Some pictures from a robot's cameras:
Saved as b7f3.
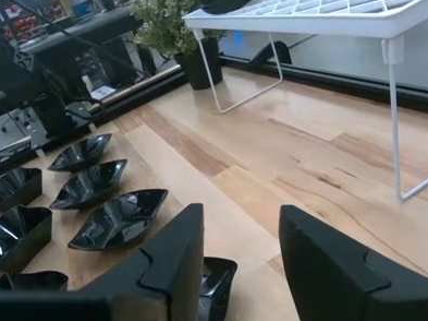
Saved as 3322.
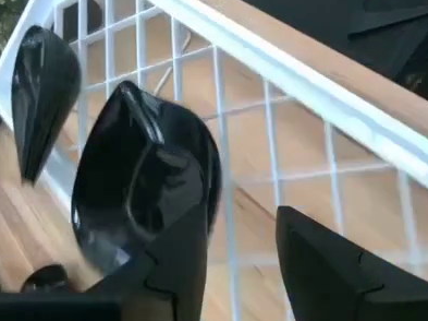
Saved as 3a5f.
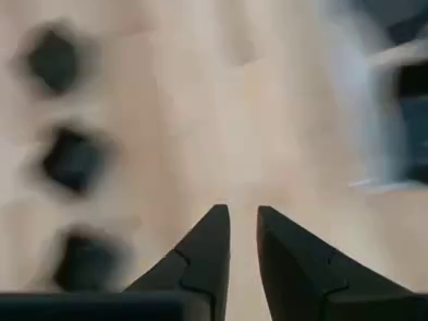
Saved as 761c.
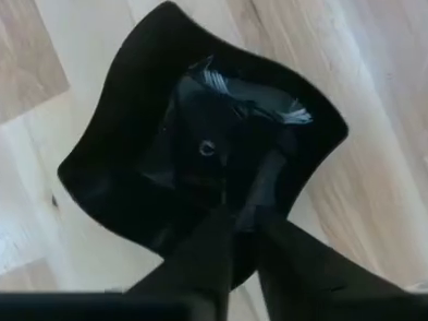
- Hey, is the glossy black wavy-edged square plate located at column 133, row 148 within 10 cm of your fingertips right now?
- Yes.
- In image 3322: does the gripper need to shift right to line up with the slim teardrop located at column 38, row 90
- No.
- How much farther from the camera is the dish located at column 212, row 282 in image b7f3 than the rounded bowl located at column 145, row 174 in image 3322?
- 9.2 cm.
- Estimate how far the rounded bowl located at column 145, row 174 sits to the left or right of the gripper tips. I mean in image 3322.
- 4.0 cm to the left.
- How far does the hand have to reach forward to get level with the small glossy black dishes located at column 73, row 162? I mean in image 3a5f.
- About 33.1 cm.
